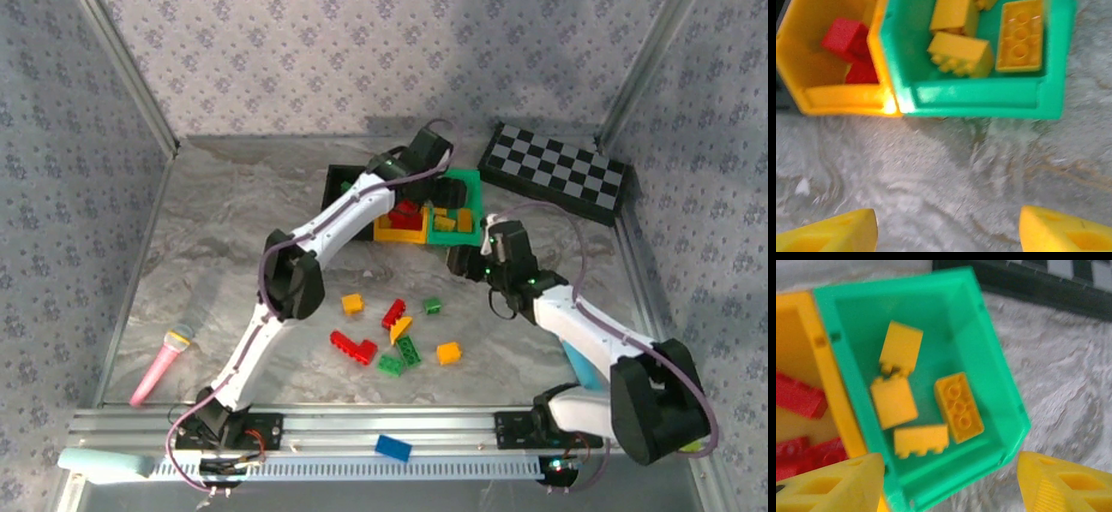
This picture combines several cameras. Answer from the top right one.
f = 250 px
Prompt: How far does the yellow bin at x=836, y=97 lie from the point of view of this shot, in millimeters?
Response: Looks like 226 millimeters.

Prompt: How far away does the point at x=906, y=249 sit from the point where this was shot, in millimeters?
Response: Maybe 200 millimeters.

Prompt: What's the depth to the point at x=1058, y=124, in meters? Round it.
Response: 0.18 meters.

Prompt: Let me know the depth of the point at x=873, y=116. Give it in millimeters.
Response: Looks like 258 millimeters.

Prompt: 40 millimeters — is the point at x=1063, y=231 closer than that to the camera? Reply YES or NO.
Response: NO.

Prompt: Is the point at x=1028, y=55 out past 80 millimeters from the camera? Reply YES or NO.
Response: YES.

